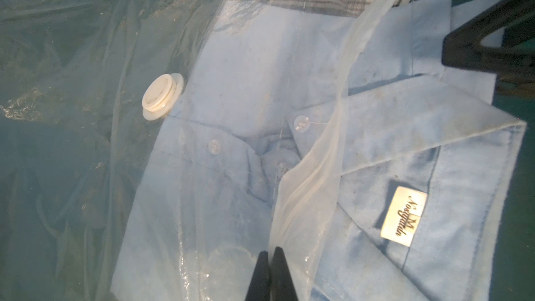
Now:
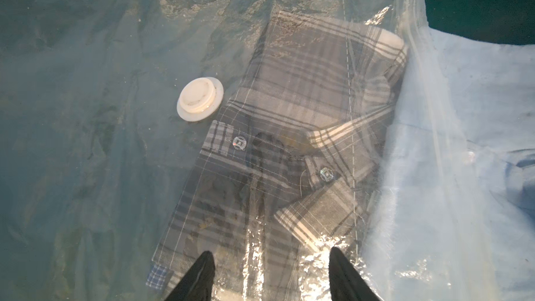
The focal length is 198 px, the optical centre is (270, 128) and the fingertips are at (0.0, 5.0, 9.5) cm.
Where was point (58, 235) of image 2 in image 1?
[70, 230]
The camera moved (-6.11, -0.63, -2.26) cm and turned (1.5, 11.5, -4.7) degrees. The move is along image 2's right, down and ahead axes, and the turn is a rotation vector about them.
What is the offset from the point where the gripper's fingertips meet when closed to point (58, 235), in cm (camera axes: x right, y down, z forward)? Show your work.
In image 1: (70, 230)
Lens distortion: small
With the camera's turn undone = (70, 230) rotated by (-1.5, -11.5, 4.7) degrees = (-49, 244)
Shift in x = -49 − 58 = -107 px
Pixels from centre = -49 − 270 = -319 px
Depth = (focal length × move right − pixels from centre × move ahead) / shift = (198 × (-6.11) − (-319) × (-2.26)) / (-107) = (-1209.78 − 720.94) / (-107) = -1930.72 / (-107) = 18.0 cm
Right of the camera ≈ -19.4 cm
Down from the camera ≈ 9.1 cm
From the fingertips = (right, down, depth) − fingertips = (-19.4, 9.1, 18.0) − (0.0, 5.0, 9.5) = (-19.4, 4.1, 8.5) cm
Between the fingers? no
